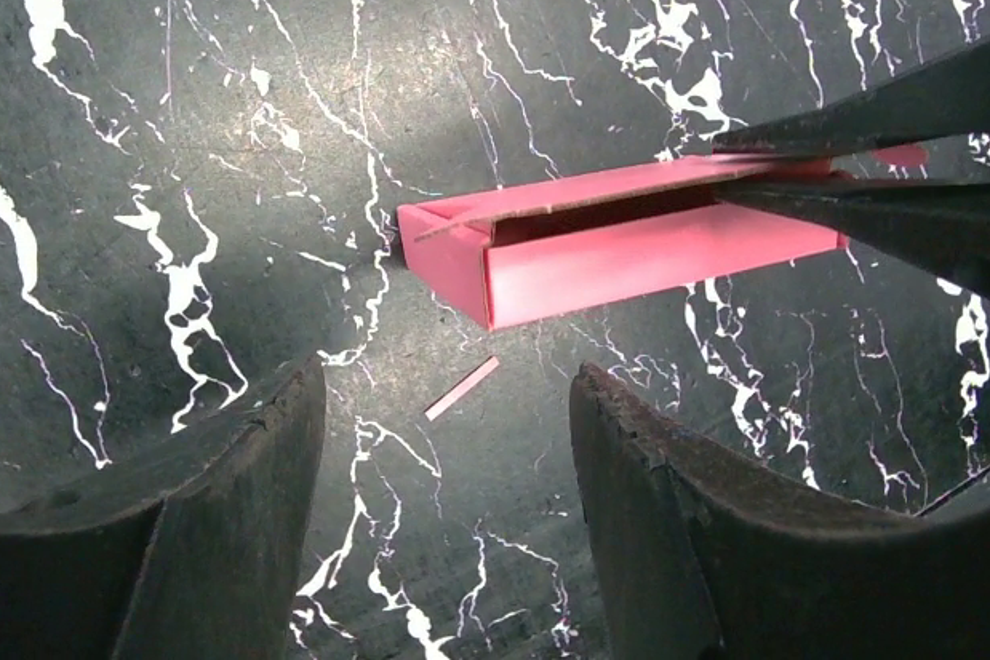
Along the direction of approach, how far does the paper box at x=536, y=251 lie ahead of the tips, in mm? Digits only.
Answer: 45
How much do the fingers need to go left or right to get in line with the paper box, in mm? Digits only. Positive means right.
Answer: 24
